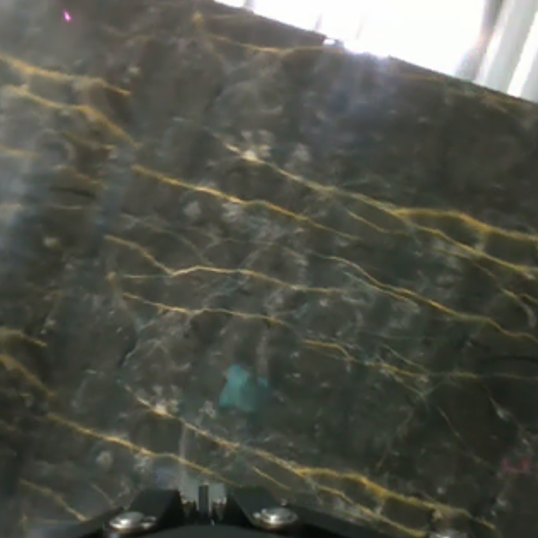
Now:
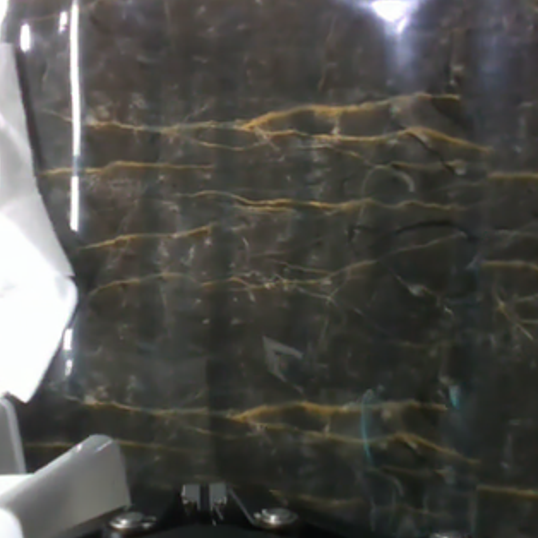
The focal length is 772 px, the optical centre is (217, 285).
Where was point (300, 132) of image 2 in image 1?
out of view
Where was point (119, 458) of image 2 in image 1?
out of view
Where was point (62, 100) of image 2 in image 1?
out of view
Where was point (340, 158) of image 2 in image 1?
[22, 110]
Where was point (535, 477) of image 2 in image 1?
[93, 422]
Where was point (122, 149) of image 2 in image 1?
out of view
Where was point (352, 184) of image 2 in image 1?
[25, 136]
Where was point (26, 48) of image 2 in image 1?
out of view
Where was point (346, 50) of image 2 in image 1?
[54, 20]
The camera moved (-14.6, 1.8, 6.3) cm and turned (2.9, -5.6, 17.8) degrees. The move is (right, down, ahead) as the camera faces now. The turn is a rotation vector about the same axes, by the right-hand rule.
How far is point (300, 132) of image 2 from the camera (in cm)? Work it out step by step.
In image 1: out of view, so can't triangulate
Estimated depth ~ 38.1 cm
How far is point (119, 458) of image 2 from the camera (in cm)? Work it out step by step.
In image 1: out of view, so can't triangulate
Estimated depth ~ 29.8 cm
